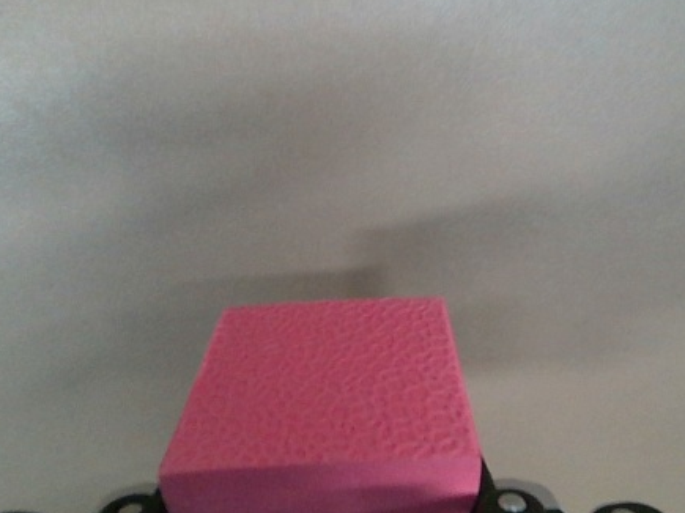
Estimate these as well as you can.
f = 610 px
**Of the spot at (287, 262) and the red block at (326, 392), is the latter farther from the camera? (yes/no)**
No

**Of the spot at (55, 381) and the spot at (460, 68), is the latter farther from the camera? (yes/no)**
No

**Of the spot at (504, 222) and the spot at (260, 313), is the latter farther from the camera? (yes/no)**
No

**From where this photo was taken, how far away is the spot at (487, 129)? (Unit: centimetres)**
19.1cm

**In this picture, how far from the camera is the spot at (432, 77)? (Unit: centimetres)**
18.5cm

**The red block at (326, 392) from the spot at (55, 381), distance? (Unit: centimetres)**
15.1cm

**What is the distance between the spot at (504, 222) and the spot at (432, 77), measured point to point? (Unit: centimetres)**
5.4cm

